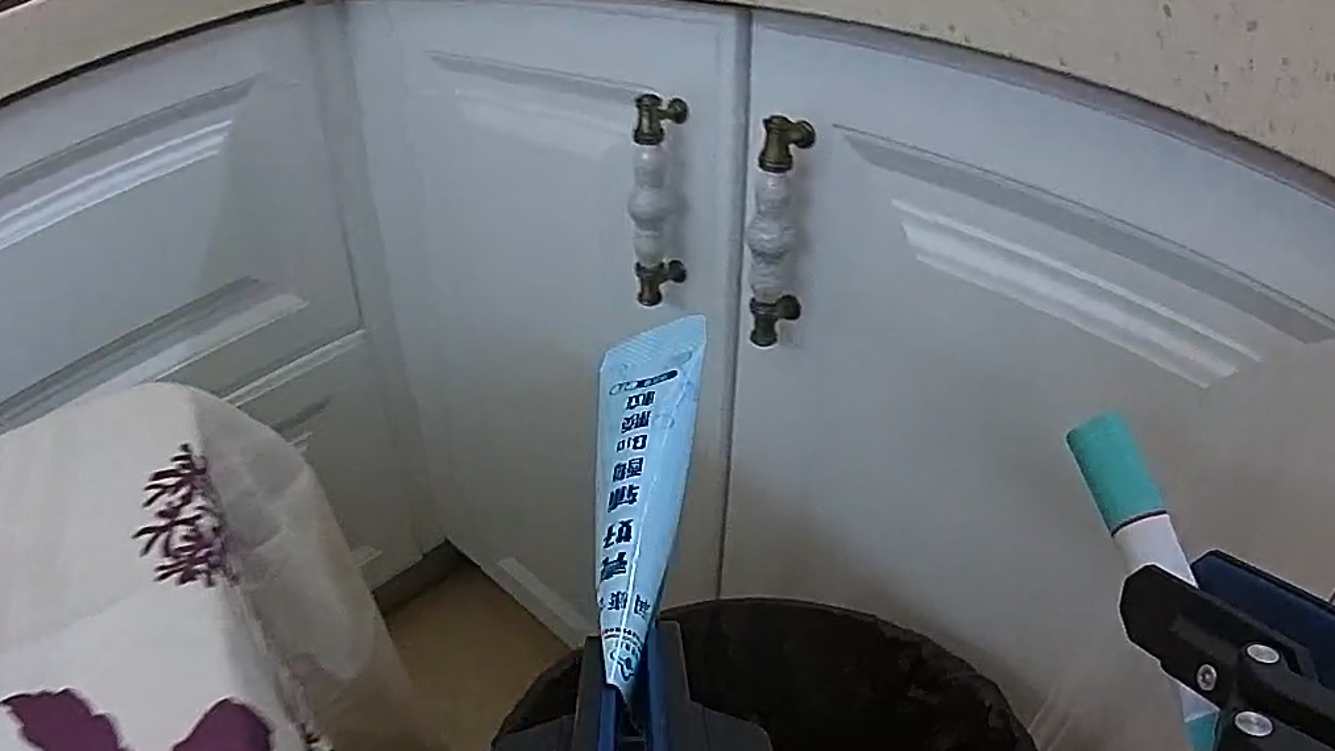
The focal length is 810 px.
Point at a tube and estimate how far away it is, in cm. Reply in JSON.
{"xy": [651, 374], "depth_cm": 15.3}
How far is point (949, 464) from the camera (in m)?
0.377
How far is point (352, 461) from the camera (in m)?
0.794
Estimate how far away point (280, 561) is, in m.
0.368
